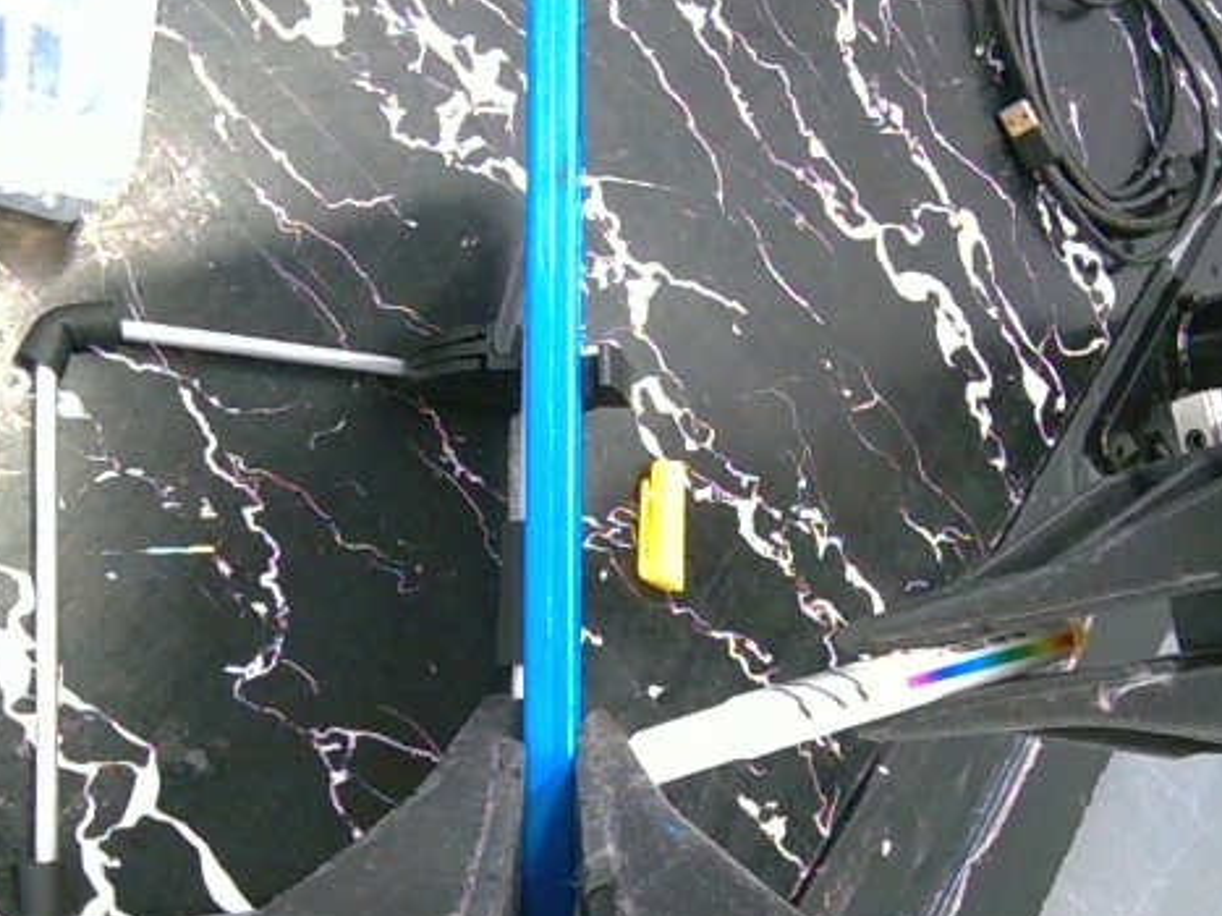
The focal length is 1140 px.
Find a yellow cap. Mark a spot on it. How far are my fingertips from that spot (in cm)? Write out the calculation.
Where the fingertips would meet: pixel (547, 722), depth ≈ 14.9 cm
Yellow cap: pixel (658, 550), depth ≈ 36.9 cm
Ahead = object depth − fingertip depth = 36.9 − 14.9 = 22.0 cm
Right of the fingertips ≈ 3.2 cm
Down from the fingertips ≈ -2.9 cm
Total distance = √(ahead² + right² + down²) = √(22.0² + 3.2² + (-2.9)²) = 22.4 cm
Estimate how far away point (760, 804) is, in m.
0.399
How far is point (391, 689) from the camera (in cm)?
32.3
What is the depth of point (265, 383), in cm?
30.5
